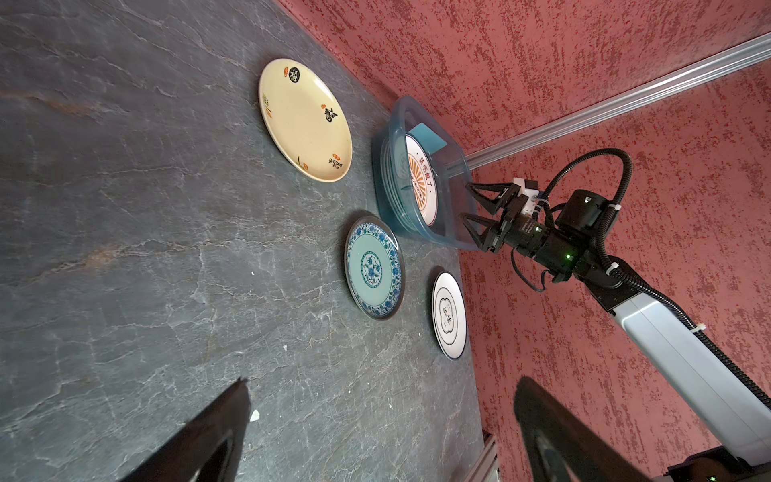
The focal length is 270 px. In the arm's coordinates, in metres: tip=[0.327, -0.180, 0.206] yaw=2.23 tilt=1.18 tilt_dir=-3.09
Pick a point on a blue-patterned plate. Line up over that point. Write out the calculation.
Blue-patterned plate: at (373, 255)
Going straight down, the gripper lands at: (163, 379)
Gap right in the picture ≈ 0.243 m
Gap up in the picture ≈ 0.158 m
Picture right, in the arm's axes = (cos(yaw), sin(yaw)) = (cos(2.23), sin(2.23)) = (-0.612, 0.790)
Picture up, in the arm's axes = (-sin(yaw), cos(yaw)) = (-0.790, -0.612)
Move = gap right × picture right + gap up × picture up = 0.243 × (-0.612, 0.790) + 0.158 × (-0.790, -0.612) = (-0.274, 0.095) m
New position = tip + move = (0.327, -0.180) + (-0.274, 0.095) = (0.053, -0.085) m
Length of the move = √((-0.274)² + 0.095²) = 0.290 m
Lined up already (within 0.02 m)? 0.290 ≥ 0.02, so no
